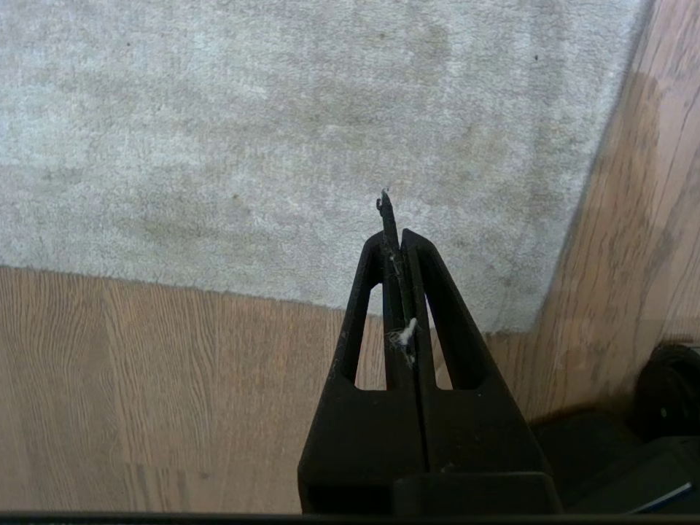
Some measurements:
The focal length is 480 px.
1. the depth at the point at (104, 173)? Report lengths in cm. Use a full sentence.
The camera's distance to the point at (104, 173) comes out to 47.4 cm.
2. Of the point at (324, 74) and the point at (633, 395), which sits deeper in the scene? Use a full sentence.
As for the point at (324, 74) and the point at (633, 395), the farther away is the point at (633, 395).
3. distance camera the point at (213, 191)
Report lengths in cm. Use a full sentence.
The point at (213, 191) lies at roughly 47.4 cm from the camera.
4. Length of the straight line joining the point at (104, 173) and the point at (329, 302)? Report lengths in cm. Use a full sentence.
The vector from the point at (104, 173) to the point at (329, 302) has a length of 26.0 cm.
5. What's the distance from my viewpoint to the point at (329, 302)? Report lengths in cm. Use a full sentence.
The point at (329, 302) appears at a camera distance of 51.1 cm.
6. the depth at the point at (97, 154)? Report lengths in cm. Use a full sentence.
In camera coordinates, the point at (97, 154) has a depth of 46.7 cm.
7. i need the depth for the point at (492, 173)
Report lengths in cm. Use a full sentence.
The estimated depth of the point at (492, 173) from the camera is 44.8 cm.
